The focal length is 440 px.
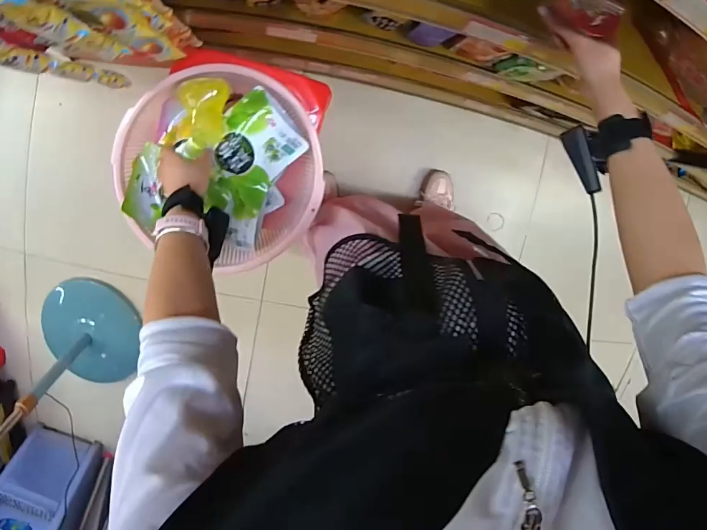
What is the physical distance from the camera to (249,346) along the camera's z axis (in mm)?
1315

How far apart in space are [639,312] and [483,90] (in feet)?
2.84

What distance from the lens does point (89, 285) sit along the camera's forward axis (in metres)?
1.28

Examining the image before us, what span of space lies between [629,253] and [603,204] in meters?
0.09

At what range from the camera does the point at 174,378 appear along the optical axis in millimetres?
278

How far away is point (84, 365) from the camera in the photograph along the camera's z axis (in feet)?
3.71

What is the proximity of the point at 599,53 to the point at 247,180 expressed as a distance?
511mm

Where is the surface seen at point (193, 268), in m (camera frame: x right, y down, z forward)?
(-0.147, 0.004, 0.389)

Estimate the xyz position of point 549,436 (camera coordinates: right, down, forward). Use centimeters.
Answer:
(9.6, 8.2, 18.6)

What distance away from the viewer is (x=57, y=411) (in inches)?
50.84

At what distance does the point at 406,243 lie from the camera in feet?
1.68

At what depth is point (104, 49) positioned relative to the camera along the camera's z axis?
33.7 centimetres

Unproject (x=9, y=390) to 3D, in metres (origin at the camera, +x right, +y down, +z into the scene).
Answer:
(-1.206, 0.484, 1.176)

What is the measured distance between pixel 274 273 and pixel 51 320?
783mm

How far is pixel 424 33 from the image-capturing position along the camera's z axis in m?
0.64

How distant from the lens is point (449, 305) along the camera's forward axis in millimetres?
395

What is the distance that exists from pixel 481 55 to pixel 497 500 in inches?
25.98
